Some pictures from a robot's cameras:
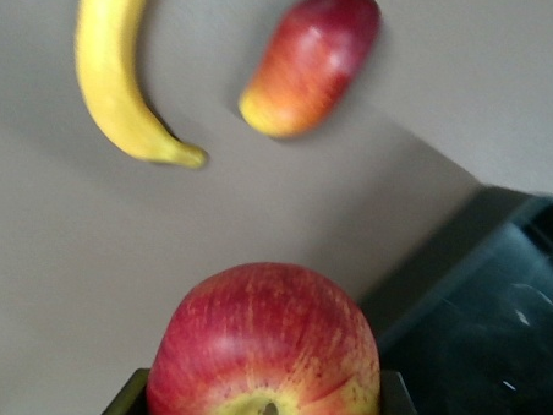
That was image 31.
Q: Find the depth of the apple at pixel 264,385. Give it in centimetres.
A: 12.8
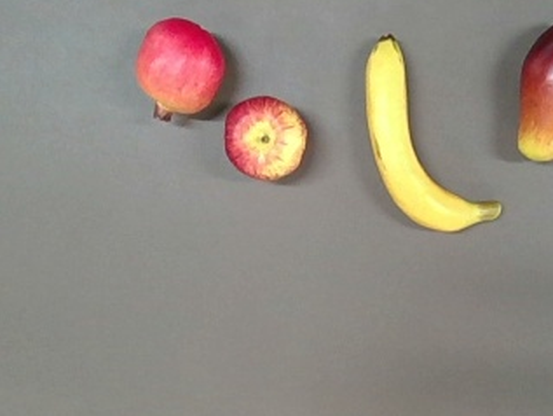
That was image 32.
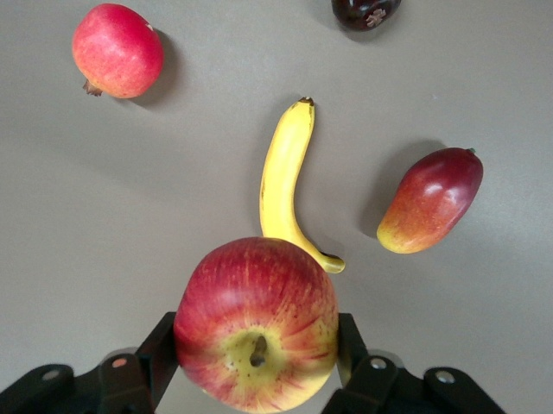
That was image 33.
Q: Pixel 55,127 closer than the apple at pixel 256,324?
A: no
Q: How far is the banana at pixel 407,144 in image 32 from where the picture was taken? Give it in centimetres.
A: 60.8
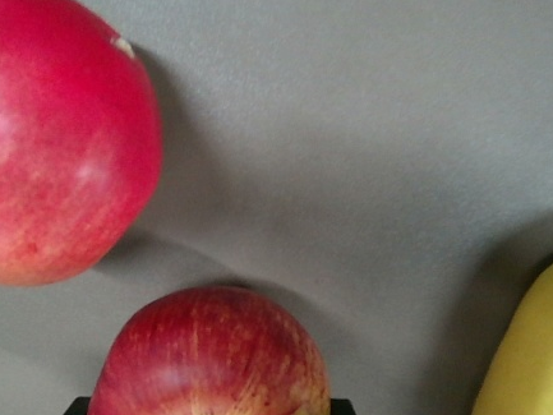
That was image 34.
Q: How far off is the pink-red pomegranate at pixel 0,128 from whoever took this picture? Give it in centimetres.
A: 10.1
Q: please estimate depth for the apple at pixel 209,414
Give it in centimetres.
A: 12.3
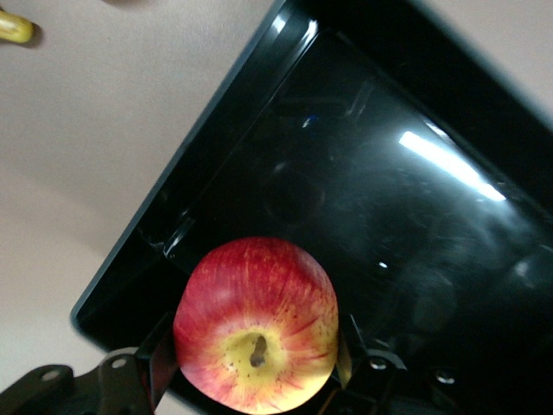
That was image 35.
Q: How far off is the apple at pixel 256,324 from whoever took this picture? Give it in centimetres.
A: 12.9
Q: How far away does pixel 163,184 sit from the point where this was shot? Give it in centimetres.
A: 16.2
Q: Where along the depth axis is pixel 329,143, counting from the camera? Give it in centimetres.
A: 24.8
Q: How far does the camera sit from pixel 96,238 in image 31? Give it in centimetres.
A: 42.4
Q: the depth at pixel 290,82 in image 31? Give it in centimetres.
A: 32.9
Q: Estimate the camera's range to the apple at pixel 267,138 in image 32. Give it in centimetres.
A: 59.8
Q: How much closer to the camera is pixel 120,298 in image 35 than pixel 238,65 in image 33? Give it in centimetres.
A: 11.5
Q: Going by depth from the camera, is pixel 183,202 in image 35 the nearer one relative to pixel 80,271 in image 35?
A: yes
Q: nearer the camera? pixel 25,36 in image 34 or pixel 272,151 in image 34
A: pixel 25,36 in image 34
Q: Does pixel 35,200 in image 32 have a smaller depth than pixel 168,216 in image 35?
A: no
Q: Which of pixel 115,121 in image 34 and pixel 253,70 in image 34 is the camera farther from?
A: pixel 253,70 in image 34
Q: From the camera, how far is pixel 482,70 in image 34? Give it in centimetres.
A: 17.1
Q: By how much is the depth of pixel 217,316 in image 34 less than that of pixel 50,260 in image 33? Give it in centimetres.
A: 28.8
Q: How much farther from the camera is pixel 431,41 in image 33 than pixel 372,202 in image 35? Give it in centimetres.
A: 6.9
